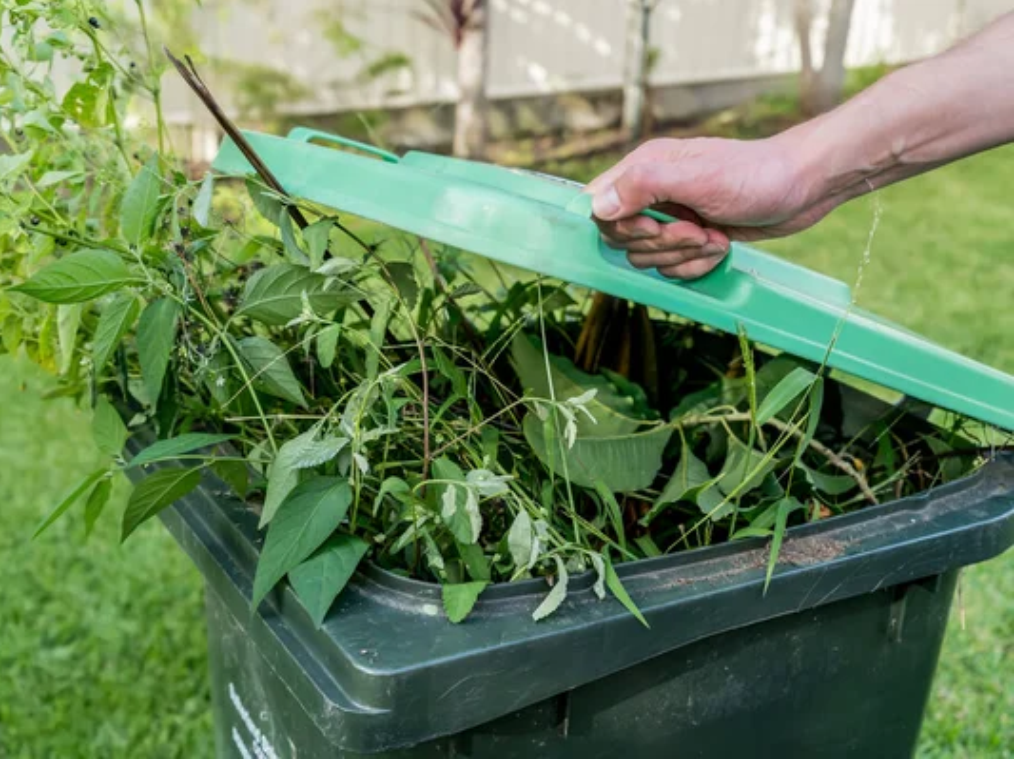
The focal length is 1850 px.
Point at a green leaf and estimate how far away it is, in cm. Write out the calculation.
Position in the image: (604, 457)
Endpoints: (531, 447), (661, 463)
Size in the image = √((661 − 531)² + (463 − 447)²) = 131 px
Actual size ≈ 9.7 cm
Distance from the camera = focal length × actual size ÷ size in the image = 1850 × 9.7 ÷ 131 = 137.0 cm
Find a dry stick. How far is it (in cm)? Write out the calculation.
Position in the image: (796, 434)
Endpoints: (682, 419), (877, 501)
Size in the image = √((877 − 682)² + (501 − 419)²) = 212 px
Actual size ≈ 16.4 cm
Distance from the camera = focal length × actual size ÷ size in the image = 1850 × 16.4 ÷ 212 = 143.1 cm
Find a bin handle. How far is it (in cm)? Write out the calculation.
Position in the image: (661, 217)
Endpoints: (571, 202), (725, 274)
Size in the image = √((725 − 571)² + (274 − 202)²) = 170 px
Actual size ≈ 12.3 cm
Distance from the camera = focal length × actual size ÷ size in the image = 1850 × 12.3 ÷ 170 = 133.9 cm
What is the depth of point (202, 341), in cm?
135.7
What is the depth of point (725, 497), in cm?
134.2
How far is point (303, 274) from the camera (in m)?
1.303
